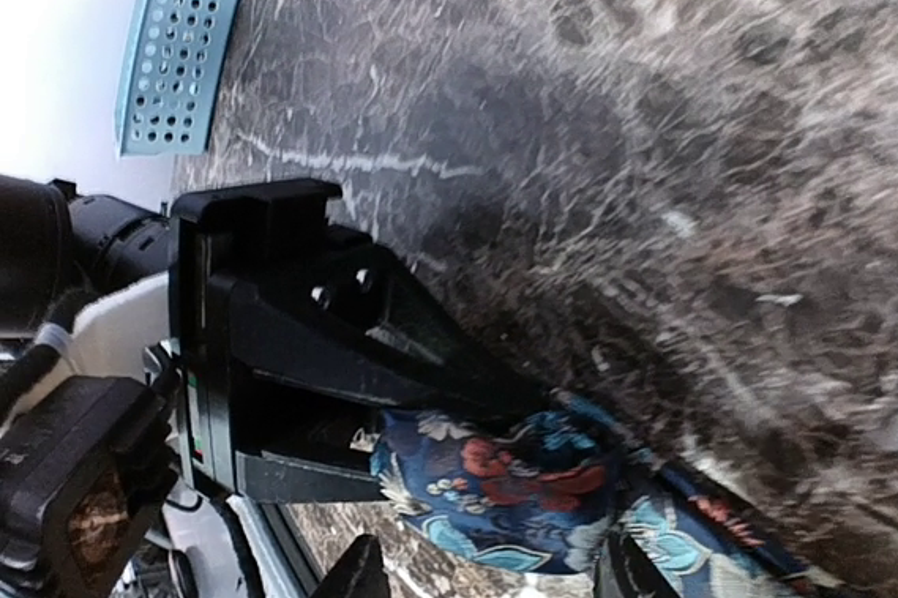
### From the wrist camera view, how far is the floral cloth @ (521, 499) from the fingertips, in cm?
1.8 centimeters.

